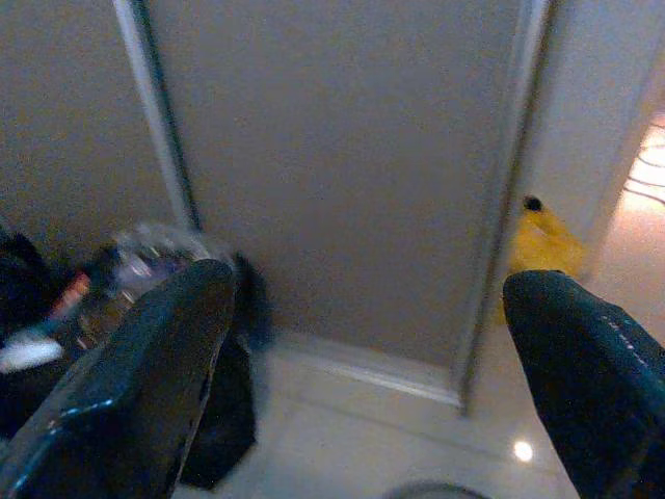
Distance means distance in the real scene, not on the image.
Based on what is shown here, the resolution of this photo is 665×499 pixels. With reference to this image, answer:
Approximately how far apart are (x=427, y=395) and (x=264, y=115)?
68.7 centimetres

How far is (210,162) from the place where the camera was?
2.788 feet

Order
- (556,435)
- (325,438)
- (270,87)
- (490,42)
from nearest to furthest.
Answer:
(556,435) < (490,42) < (270,87) < (325,438)

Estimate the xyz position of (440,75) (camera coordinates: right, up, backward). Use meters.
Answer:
(0.152, 0.250, -0.607)

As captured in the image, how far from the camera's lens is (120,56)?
0.739 m

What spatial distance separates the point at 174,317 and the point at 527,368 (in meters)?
0.072

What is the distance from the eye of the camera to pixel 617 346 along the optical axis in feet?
0.210

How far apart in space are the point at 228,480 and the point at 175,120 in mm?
726

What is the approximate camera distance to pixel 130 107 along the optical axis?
31.44 inches

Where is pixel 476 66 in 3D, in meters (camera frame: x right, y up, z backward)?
(0.197, 0.254, -0.584)

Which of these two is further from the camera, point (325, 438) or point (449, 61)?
point (325, 438)

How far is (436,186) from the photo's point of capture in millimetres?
713

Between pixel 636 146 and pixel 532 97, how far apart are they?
628 mm

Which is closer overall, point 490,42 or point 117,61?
point 490,42

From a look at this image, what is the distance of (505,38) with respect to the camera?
0.554 m

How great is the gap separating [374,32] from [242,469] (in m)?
0.845

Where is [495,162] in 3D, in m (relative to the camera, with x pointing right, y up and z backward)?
(0.249, 0.134, -0.656)

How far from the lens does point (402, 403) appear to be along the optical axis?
0.941 m

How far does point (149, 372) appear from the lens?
0.062 metres

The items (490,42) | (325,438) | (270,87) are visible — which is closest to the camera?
(490,42)

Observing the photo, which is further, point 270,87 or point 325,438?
point 325,438

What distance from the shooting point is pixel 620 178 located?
3.504 ft

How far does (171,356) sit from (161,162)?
865 mm
